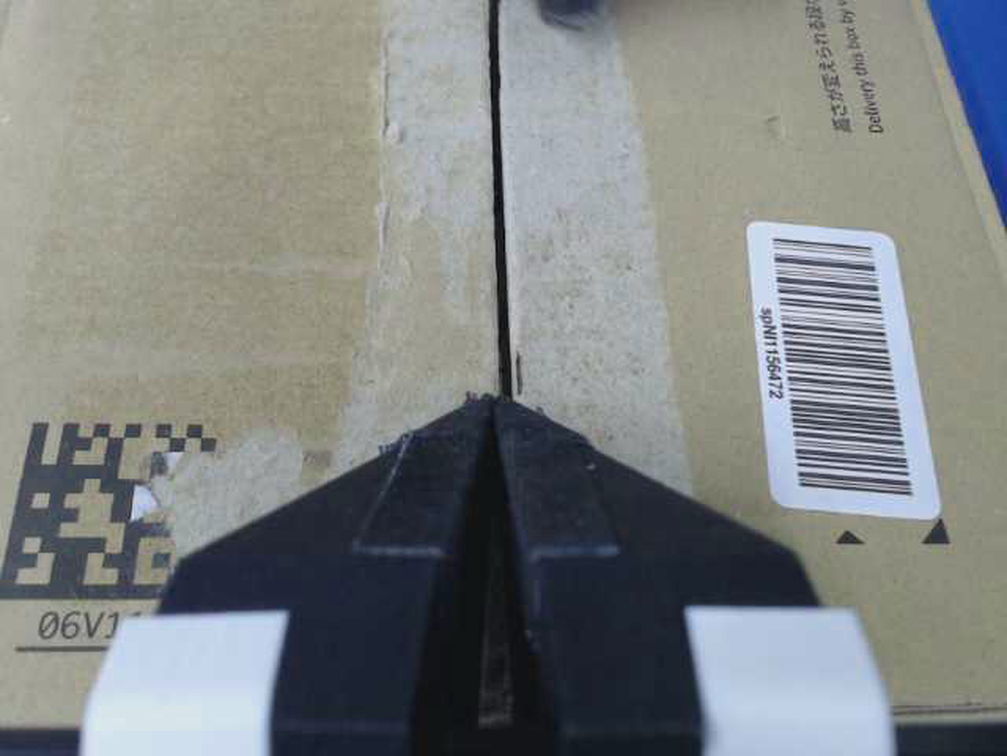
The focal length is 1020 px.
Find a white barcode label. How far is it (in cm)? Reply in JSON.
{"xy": [834, 372], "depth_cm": 17.9}
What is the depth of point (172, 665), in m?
0.08
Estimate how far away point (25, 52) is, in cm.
20.6
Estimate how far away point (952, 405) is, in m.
0.18
